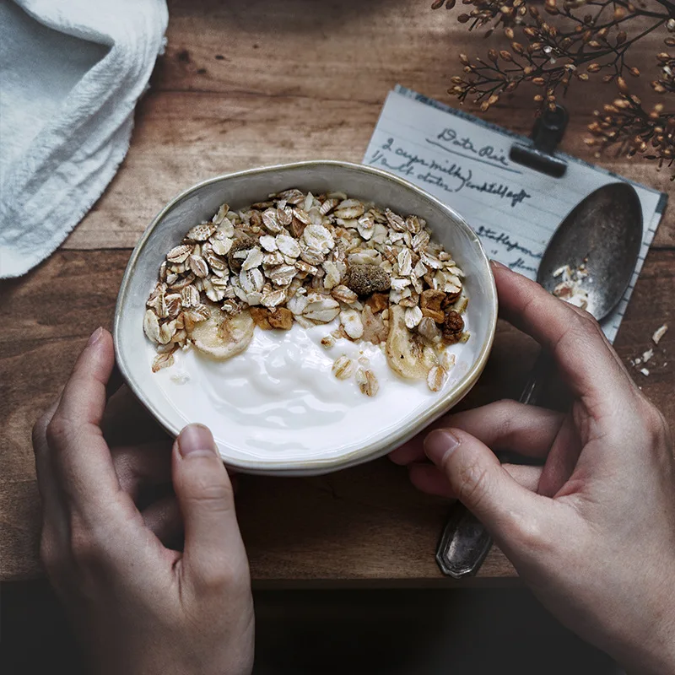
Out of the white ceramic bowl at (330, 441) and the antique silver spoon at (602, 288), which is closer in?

The white ceramic bowl

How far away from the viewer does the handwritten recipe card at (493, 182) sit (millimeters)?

Approx. 461 millimetres

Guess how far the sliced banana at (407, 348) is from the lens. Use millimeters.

Approx. 393 millimetres

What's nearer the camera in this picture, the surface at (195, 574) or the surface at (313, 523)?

The surface at (195, 574)

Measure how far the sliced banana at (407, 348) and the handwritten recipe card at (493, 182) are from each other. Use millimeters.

Approx. 109 millimetres

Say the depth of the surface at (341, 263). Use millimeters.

Approx. 400 millimetres

